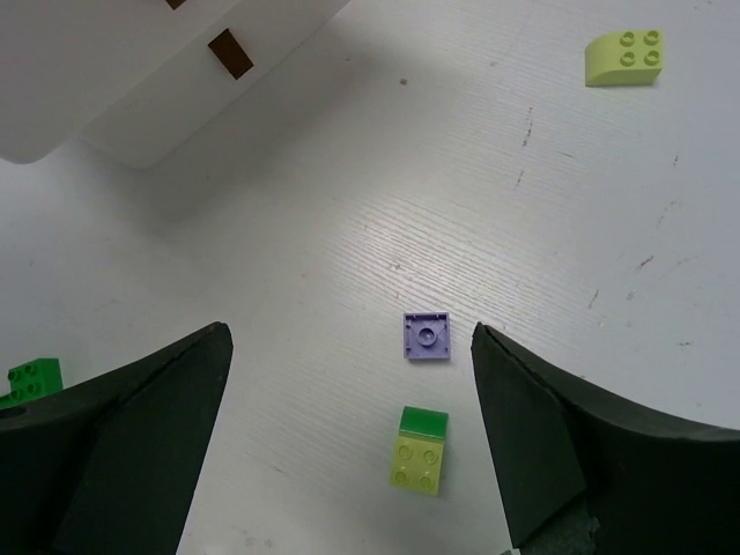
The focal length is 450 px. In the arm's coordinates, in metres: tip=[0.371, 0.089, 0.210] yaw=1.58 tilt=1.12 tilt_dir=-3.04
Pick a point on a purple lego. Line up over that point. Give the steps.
Purple lego: at (424, 330)
Going straight down, the gripper lands at: (410, 363)
Offset right in the image ≈ 0.012 m
Offset up in the image ≈ 0.023 m
Image right, in the arm's axes = (cos(yaw), sin(yaw)) = (cos(1.58), sin(1.58)) = (-0.009, 1.000)
Image up, in the arm's axes = (-sin(yaw), cos(yaw)) = (-1.000, -0.009)
Move = offset right · image right + offset up · image up = 0.012 · (-0.009, 1.000) + 0.023 · (-1.000, -0.009) = (-0.023, 0.012) m
Target = tip + move = (0.371, 0.089) + (-0.023, 0.012) = (0.348, 0.101) m
Distance to move = √((-0.023)² + 0.012²) = 0.026 m
Lined up before the move (within 0.02 m)? 0.026 ≥ 0.02, so no
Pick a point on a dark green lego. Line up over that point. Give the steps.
Dark green lego: at (417, 421)
Going straight down, the gripper lands at: (410, 363)
Offset right in the image ≈ 0.006 m
Offset up in the image ≈ -0.041 m
Image right, in the arm's axes = (cos(yaw), sin(yaw)) = (cos(1.58), sin(1.58)) = (-0.009, 1.000)
Image up, in the arm's axes = (-sin(yaw), cos(yaw)) = (-1.000, -0.009)
Move = offset right · image right + offset up · image up = 0.006 · (-0.009, 1.000) + (-0.041) · (-1.000, -0.009) = (0.041, 0.006) m
Target = tip + move = (0.371, 0.089) + (0.041, 0.006) = (0.412, 0.095) m
Distance to move = √(0.041² + 0.006²) = 0.041 m
Lined up before the move (within 0.02 m)? 0.041 ≥ 0.02, so no
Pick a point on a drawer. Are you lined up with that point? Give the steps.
Drawer: at (170, 104)
Going straight down, the gripper lands at: (410, 363)
Offset right in the image ≈ -0.190 m
Offset up in the image ≈ 0.207 m
Image right, in the arm's axes = (cos(yaw), sin(yaw)) = (cos(1.58), sin(1.58)) = (-0.009, 1.000)
Image up, in the arm's axes = (-sin(yaw), cos(yaw)) = (-1.000, -0.009)
Move = offset right · image right + offset up · image up = -0.190 · (-0.009, 1.000) + 0.207 · (-1.000, -0.009) = (-0.205, -0.192) m
Target = tip + move = (0.371, 0.089) + (-0.205, -0.192) = (0.166, -0.103) m
Distance to move = √((-0.205)² + (-0.192)²) = 0.281 m
Lined up (within 0.02 m)? 0.281 ≥ 0.02, so no
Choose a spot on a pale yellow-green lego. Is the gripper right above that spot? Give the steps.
Pale yellow-green lego: at (622, 57)
Going straight down, the gripper lands at: (410, 363)
Offset right in the image ≈ 0.160 m
Offset up in the image ≈ 0.217 m
Image right, in the arm's axes = (cos(yaw), sin(yaw)) = (cos(1.58), sin(1.58)) = (-0.009, 1.000)
Image up, in the arm's axes = (-sin(yaw), cos(yaw)) = (-1.000, -0.009)
Move = offset right · image right + offset up · image up = 0.160 · (-0.009, 1.000) + 0.217 · (-1.000, -0.009) = (-0.218, 0.158) m
Target = tip + move = (0.371, 0.089) + (-0.218, 0.158) = (0.153, 0.247) m
Distance to move = √((-0.218)² + 0.158²) = 0.269 m
Lined up (within 0.02 m)? 0.269 ≥ 0.02, so no
